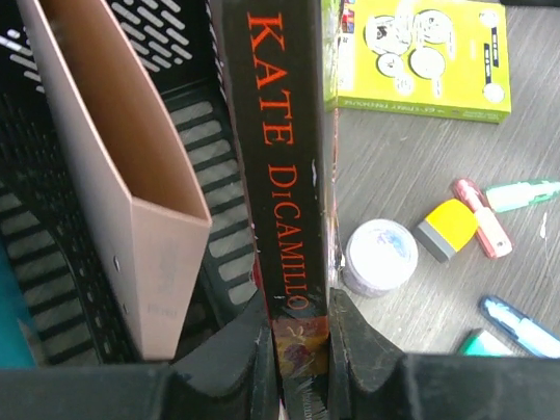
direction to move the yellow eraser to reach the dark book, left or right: left
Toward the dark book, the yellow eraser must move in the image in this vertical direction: up.
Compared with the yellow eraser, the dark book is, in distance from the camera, closer.
